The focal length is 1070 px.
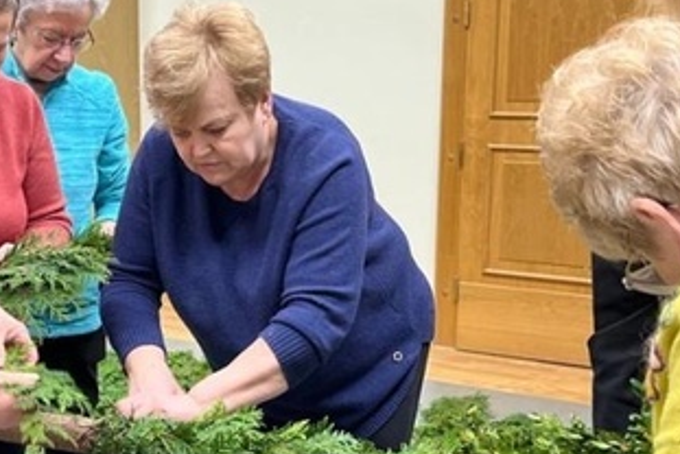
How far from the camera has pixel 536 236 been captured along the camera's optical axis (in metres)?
4.89

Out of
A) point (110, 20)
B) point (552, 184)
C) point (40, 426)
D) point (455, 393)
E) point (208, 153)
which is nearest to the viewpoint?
point (552, 184)

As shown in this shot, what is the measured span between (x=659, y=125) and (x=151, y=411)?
81 centimetres

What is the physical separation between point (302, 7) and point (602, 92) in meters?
4.42

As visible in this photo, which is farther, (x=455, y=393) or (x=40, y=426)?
(x=455, y=393)

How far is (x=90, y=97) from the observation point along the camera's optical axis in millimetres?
2498

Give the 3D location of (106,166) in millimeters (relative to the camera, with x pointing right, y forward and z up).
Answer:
(-577, 2588, 148)

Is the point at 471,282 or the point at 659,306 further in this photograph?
the point at 471,282

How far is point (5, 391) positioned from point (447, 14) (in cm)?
391

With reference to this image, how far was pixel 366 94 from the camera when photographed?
17.1ft

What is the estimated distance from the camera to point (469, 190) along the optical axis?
16.5ft

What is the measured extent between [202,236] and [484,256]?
11.3ft

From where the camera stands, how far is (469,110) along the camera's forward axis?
4.96 m

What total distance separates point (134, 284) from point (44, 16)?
788mm

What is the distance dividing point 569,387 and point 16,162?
10.5ft

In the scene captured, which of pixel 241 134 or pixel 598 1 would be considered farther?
pixel 598 1

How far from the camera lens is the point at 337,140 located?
5.58 ft

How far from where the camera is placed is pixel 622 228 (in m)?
0.99

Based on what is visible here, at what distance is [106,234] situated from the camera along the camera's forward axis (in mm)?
2033

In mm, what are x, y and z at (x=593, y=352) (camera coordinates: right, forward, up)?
(340, 1500, -169)

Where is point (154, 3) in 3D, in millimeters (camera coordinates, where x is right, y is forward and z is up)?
(-1004, 5667, 1210)

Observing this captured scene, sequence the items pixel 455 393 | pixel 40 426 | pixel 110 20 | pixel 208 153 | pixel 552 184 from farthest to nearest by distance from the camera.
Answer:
pixel 110 20, pixel 455 393, pixel 208 153, pixel 40 426, pixel 552 184

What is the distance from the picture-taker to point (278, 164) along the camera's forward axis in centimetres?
167
